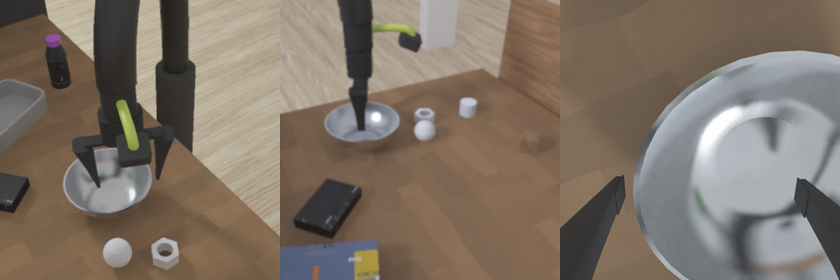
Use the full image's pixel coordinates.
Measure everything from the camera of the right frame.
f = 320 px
Q1. checking depth order, the surface at (x=713, y=230) or the surface at (x=690, y=121) nearer the camera?
A1. The surface at (x=690, y=121)

Q2. Along the viewing direction, how far away is the bowl near (x=756, y=156)?
A2. 200 millimetres

Q3. does the surface at (x=640, y=61) exceed 70 millimetres in distance from the camera
True or false?
A3. True

Q4. How far off is the surface at (x=751, y=221) from whoever took this picture?
A4. 213 millimetres

Q5. What is the depth value of the surface at (x=725, y=121)?
A5. 190 millimetres

Q6. What distance is the surface at (x=713, y=171) from the camera at?
A6. 204 millimetres

Q7. Is the separation between the surface at (x=813, y=174) and the camera under 300 millimetres? True or false?
A7. True

